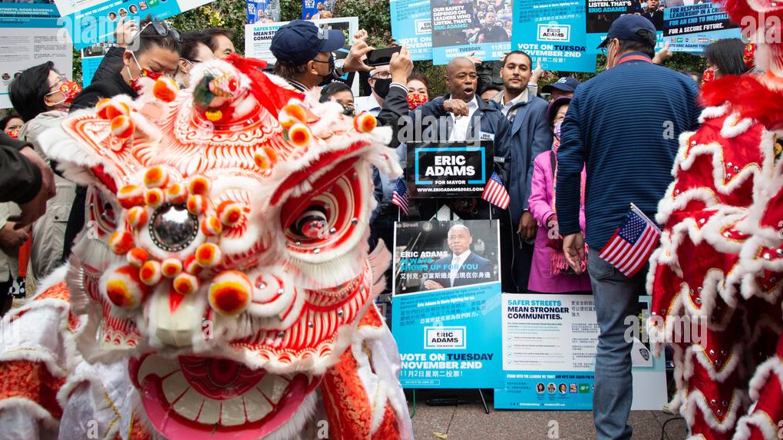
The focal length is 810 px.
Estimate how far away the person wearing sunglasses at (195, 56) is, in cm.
463.7
